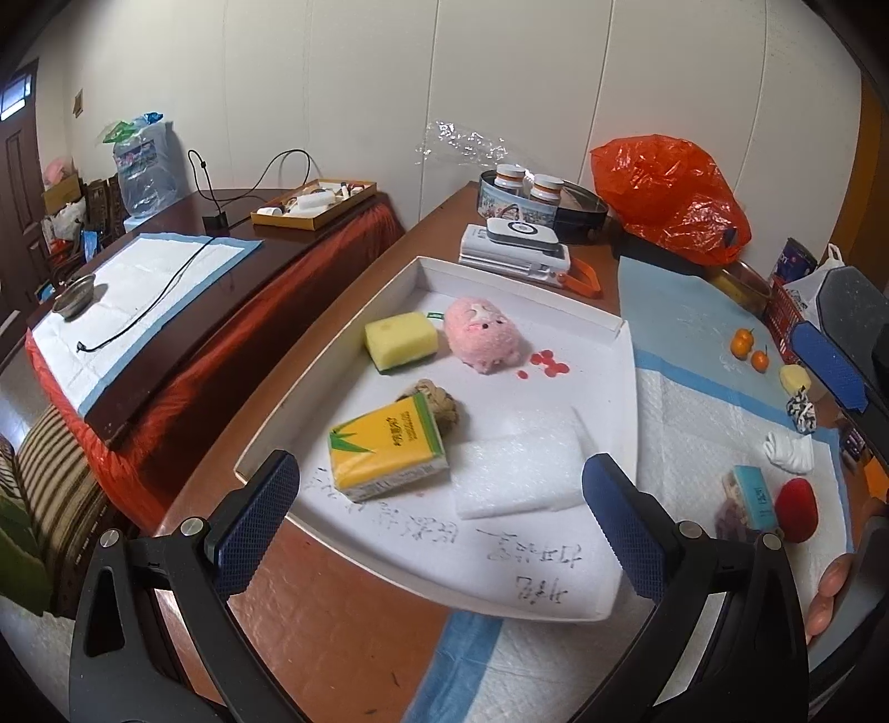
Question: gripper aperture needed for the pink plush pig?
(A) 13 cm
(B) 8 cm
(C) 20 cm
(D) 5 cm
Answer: B

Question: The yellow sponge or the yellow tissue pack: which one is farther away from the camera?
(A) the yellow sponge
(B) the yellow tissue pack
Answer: A

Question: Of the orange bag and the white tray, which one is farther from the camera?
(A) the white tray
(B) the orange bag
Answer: B

